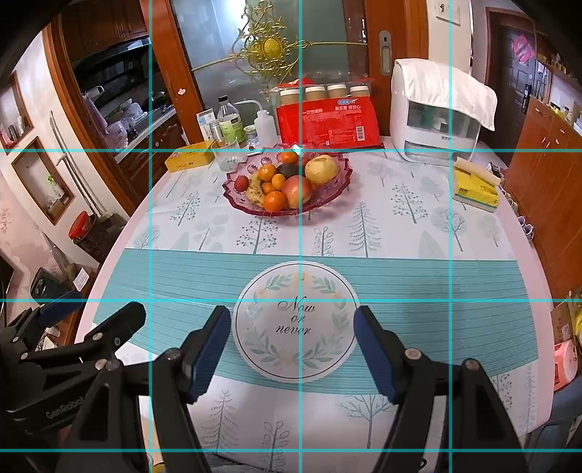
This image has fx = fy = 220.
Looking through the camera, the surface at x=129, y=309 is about 11.1cm away.
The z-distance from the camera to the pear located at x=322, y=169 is 41.4cm.
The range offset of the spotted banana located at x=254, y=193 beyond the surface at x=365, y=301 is 11.7cm.
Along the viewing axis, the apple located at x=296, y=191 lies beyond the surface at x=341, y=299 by 8.4cm.
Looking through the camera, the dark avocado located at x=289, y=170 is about 48.1cm away.
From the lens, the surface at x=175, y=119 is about 151.1cm away.
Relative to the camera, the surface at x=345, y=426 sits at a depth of 22.5cm.
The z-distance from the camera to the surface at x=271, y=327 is 33.0cm.
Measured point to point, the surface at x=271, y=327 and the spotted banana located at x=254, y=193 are 27.0cm apart.
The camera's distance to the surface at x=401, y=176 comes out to 50.0cm.
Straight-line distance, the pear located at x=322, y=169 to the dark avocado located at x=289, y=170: 9.6cm.
